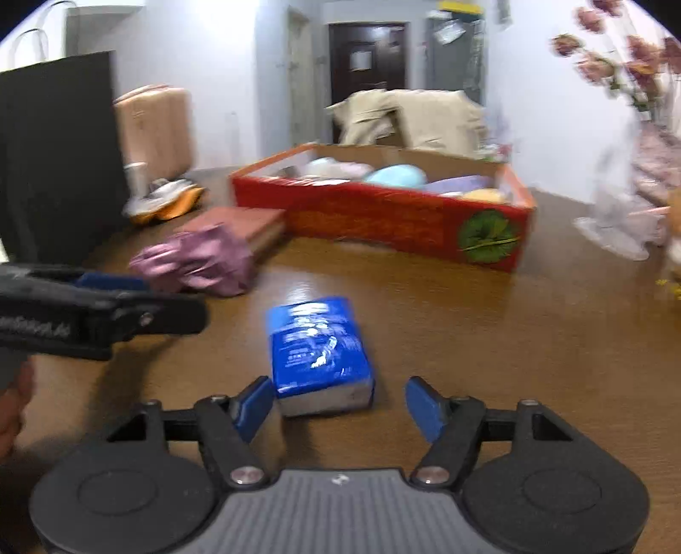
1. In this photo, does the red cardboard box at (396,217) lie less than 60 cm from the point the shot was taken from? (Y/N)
Y
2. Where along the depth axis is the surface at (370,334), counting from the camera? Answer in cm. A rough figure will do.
22
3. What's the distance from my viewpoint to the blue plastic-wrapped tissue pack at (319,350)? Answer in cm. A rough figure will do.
17
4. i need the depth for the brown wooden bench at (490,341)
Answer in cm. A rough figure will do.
21
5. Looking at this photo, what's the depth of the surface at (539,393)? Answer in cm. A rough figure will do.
17
